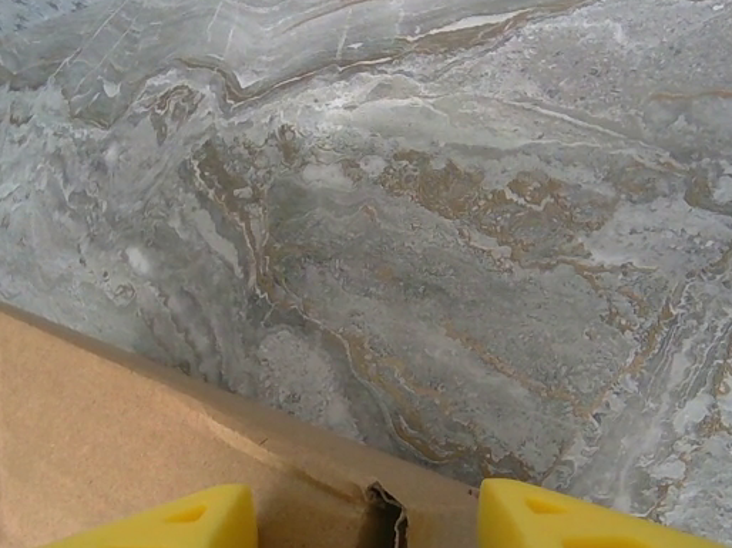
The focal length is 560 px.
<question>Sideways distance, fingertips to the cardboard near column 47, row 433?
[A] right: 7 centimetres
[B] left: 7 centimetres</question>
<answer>[B]</answer>
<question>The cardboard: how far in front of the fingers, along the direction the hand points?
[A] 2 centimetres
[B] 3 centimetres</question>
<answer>[B]</answer>
